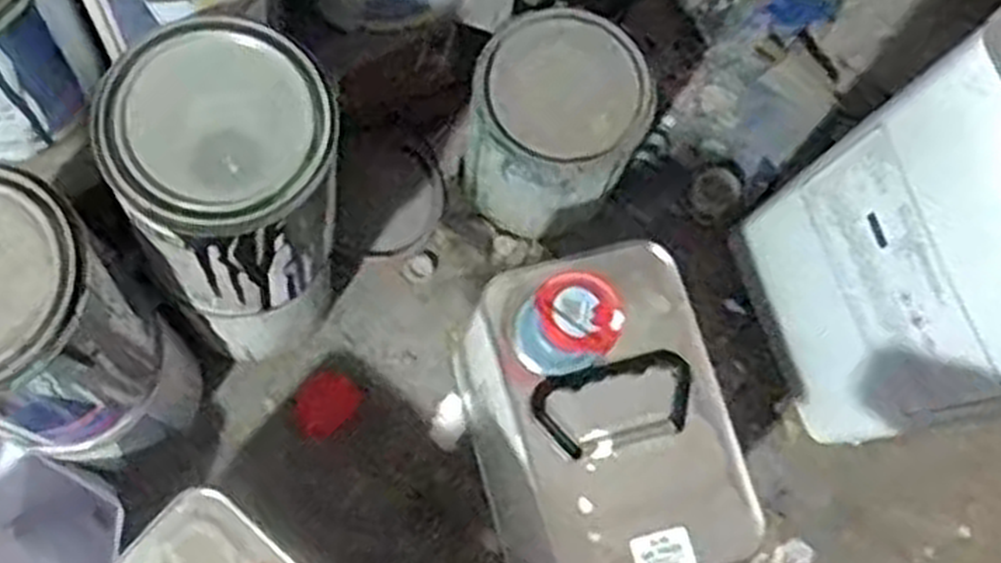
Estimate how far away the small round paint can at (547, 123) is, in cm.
64.1
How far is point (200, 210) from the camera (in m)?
0.44
